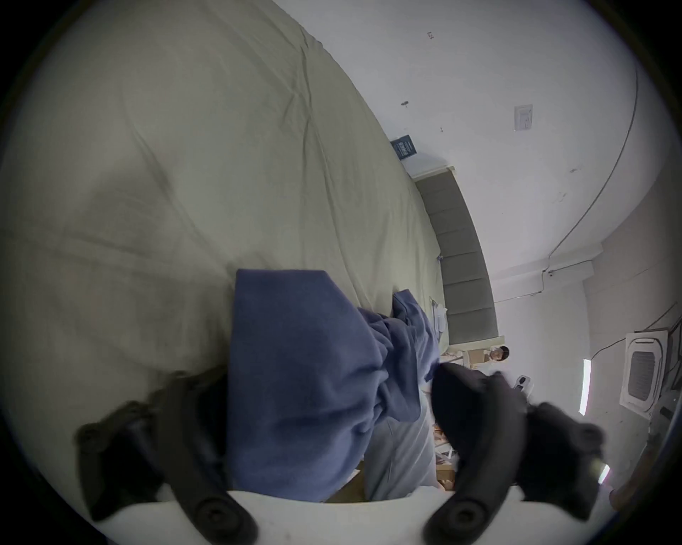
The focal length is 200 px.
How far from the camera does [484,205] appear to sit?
1573 millimetres

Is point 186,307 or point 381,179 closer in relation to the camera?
point 186,307

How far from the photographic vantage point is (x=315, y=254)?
0.571ft

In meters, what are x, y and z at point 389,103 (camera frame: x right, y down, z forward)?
(0.258, -0.909, 0.806)

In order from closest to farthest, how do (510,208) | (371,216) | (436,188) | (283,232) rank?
(283,232), (371,216), (436,188), (510,208)

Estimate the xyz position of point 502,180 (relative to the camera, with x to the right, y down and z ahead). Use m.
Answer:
(1.379, -0.793, 1.245)

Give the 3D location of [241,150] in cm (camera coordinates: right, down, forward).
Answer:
(-7.3, -8.9, 11.8)

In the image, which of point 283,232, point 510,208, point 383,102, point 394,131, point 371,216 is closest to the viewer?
point 283,232

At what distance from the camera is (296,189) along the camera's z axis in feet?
0.546

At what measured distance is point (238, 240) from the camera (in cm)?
11.1

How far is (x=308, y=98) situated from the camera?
8.43 inches

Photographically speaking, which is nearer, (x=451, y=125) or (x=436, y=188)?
(x=451, y=125)

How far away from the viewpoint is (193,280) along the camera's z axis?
0.271ft

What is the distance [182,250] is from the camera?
80 mm

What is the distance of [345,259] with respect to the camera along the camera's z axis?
0.710 ft

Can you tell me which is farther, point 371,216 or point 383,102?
point 383,102

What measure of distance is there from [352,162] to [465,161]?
1.389m

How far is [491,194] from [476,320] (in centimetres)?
129.1

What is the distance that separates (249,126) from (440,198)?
131.3cm

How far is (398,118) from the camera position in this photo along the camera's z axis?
903mm

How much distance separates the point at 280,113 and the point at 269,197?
11.2cm

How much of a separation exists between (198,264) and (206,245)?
0.46 inches

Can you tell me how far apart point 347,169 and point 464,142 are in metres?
1.303
